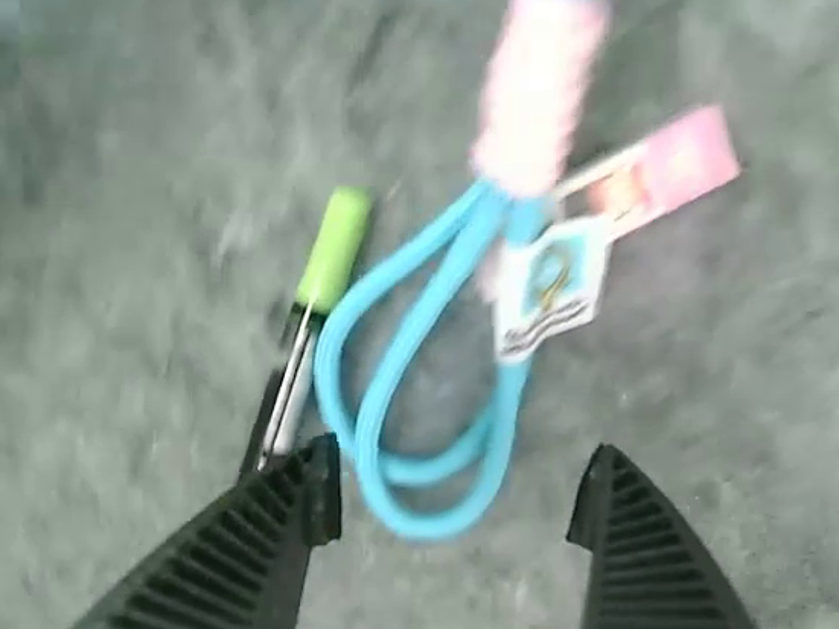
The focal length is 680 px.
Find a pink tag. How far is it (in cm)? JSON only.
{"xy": [660, 166], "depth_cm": 15.2}
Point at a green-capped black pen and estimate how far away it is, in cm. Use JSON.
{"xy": [328, 249], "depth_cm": 15.1}
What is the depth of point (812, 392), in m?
0.171
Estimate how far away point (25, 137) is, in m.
0.153
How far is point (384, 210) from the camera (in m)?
0.158
